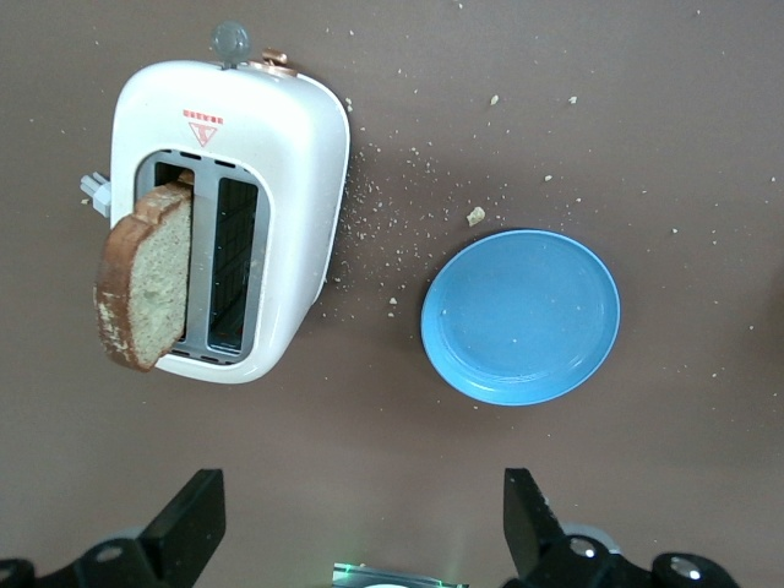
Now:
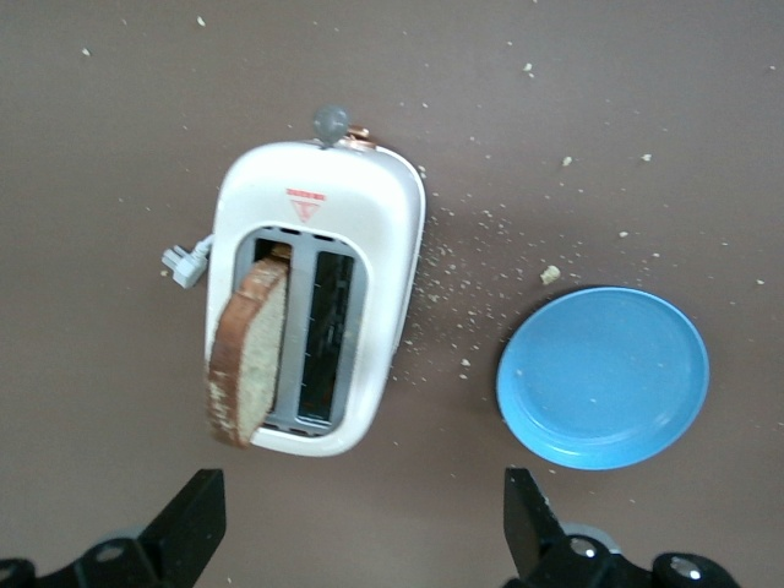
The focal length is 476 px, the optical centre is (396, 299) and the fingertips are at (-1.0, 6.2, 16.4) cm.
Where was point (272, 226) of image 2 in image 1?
[171, 149]
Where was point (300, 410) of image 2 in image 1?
[212, 339]
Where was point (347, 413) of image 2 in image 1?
[256, 342]
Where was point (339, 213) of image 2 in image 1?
[239, 138]
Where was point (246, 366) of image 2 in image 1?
[140, 289]
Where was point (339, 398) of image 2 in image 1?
[249, 327]
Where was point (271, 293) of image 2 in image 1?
[167, 217]
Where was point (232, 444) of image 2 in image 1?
[130, 366]
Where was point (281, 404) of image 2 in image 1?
[191, 332]
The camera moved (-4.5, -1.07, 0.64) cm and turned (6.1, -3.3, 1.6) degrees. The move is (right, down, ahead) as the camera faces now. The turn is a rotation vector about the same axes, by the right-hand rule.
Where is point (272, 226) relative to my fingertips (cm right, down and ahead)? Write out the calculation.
Match in image 1: (171, 149)
Lens distortion: small
Corrected for the turn = (171, 149) rotated by (-6.1, 3.3, -1.6) degrees = (206, 212)
Disparity in x = 206 - 272 = -66 px
Pixels from centre = 206 - 396 = -190 px
Depth = (focal length * move right - pixels from centre * move ahead) / disparity = (476 * (-4.5) - (-190) * 0.64) / (-66) = (-2142 - (-121.6)) / (-66) = -2020.4 / (-66) = 30.6 cm
Right of the camera = (x - centre x) * depth / focal length = (272 - 396) * 30.6 / 476 = -8.0 cm
Down from the camera = (y - centre y) * depth / focal length = (226 - 299) * 30.6 / 476 = -4.7 cm
Offset = (right, down, depth) - fingertips = (-8.0, -4.7, 30.6) - (-1.0, 6.2, 16.4) = (-7.0, -10.9, 14.2) cm
Between the fingers? no
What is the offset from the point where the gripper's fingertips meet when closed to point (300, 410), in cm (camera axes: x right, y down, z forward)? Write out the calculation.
Match in image 1: (212, 339)
Lens distortion: small
Corrected for the turn = (212, 339) rotated by (-6.1, 3.3, -1.6) degrees = (242, 394)
Disparity in x = 242 - 300 = -58 px
Pixels from centre = 242 - 396 = -154 px
Depth = (focal length * move right - pixels from centre * move ahead) / disparity = (476 * (-4.5) - (-154) * 0.64) / (-58) = (-2142 - (-98.56)) / (-58) = -2043.44 / (-58) = 35.2 cm
Right of the camera = (x - centre x) * depth / focal length = (300 - 396) * 35.2 / 476 = -7.1 cm
Down from the camera = (y - centre y) * depth / focal length = (410 - 299) * 35.2 / 476 = 8.2 cm
Offset = (right, down, depth) - fingertips = (-7.1, 8.2, 35.2) - (-1.0, 6.2, 16.4) = (-6.1, 2.0, 18.8) cm
Between the fingers? no
